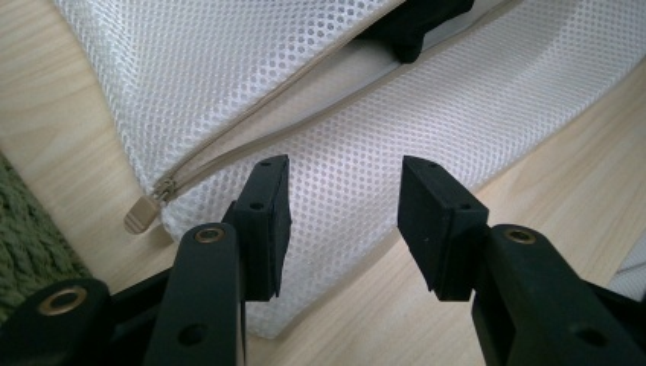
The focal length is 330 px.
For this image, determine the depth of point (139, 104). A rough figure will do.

153 mm

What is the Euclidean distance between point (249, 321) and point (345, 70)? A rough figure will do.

132 mm

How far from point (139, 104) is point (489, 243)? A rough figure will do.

155 mm

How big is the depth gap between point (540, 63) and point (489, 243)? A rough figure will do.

137 mm

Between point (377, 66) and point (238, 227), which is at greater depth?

Point (377, 66)

